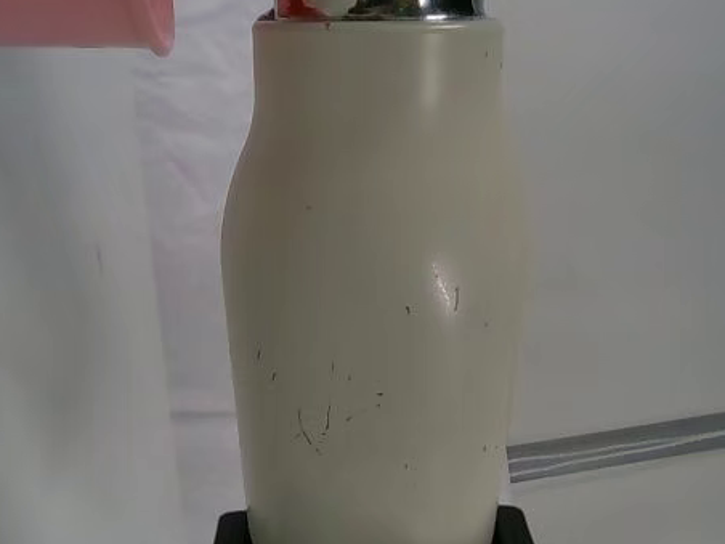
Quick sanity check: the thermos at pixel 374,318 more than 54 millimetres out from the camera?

Yes.

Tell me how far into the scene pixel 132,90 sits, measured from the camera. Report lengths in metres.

0.561 metres.

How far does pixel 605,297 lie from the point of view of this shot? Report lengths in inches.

31.3 inches.

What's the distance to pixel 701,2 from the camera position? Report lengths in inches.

30.7 inches.

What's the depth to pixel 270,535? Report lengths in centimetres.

14.1 centimetres.

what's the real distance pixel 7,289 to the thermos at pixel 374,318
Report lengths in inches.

7.1 inches.

